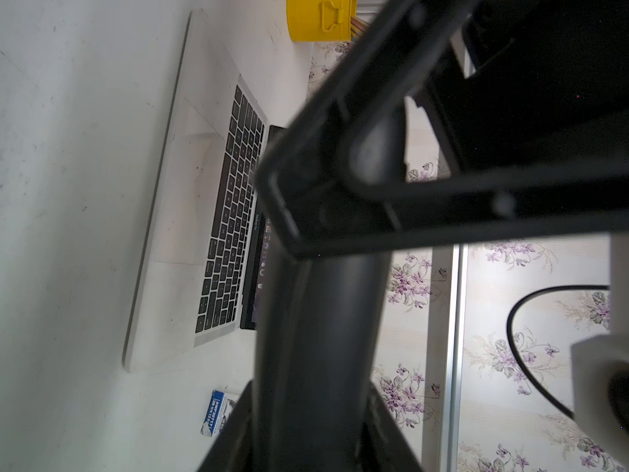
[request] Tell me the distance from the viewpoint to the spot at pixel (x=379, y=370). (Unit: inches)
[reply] about 25.7 in
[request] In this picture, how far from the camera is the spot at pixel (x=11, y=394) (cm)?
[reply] about 15.3 cm
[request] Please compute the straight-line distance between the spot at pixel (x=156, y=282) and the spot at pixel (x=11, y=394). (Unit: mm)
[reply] about 104 mm
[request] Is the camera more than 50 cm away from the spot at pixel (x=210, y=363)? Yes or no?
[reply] no
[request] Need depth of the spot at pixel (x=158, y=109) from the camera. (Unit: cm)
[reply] about 23.3 cm
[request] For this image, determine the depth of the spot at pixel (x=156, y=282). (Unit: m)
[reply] about 0.243 m
